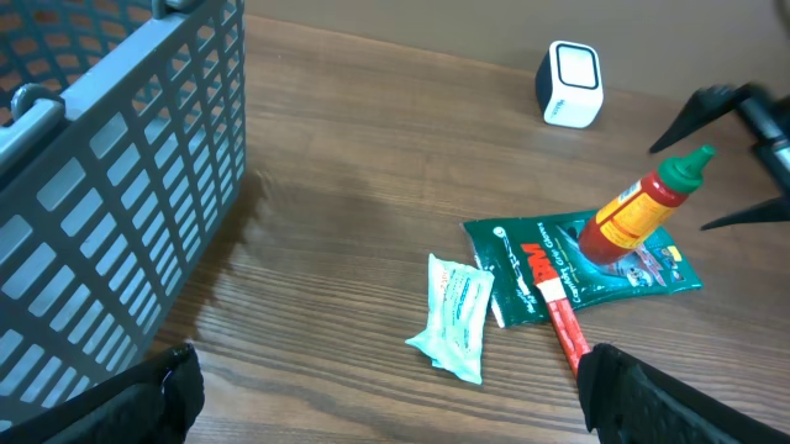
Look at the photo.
Between the yellow label at column 635, row 222 and the green pouch, the lens is nearest to the yellow label.
Measured along its longest side, the yellow label at column 635, row 222 is about 7 cm.
From the viewpoint of this photo, the basket is 19 cm away.
